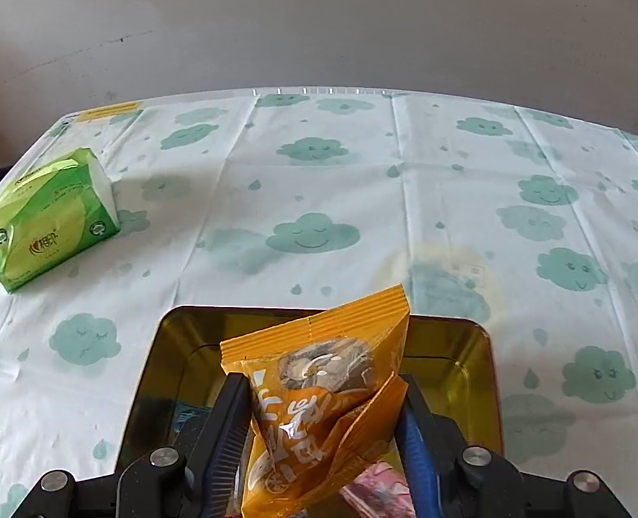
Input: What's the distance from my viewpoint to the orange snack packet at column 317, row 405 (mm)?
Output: About 91 millimetres.
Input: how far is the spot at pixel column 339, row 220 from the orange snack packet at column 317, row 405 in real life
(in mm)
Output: About 227 millimetres.
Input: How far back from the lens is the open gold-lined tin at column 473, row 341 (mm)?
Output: About 189 millimetres.
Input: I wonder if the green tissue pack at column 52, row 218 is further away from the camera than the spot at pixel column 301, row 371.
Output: Yes.
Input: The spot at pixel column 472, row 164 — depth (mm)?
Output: About 351 millimetres.
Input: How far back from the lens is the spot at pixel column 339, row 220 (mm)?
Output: About 308 millimetres.
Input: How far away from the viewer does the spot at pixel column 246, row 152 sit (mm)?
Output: About 381 millimetres.
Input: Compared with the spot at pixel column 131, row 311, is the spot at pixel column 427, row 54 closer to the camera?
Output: No.
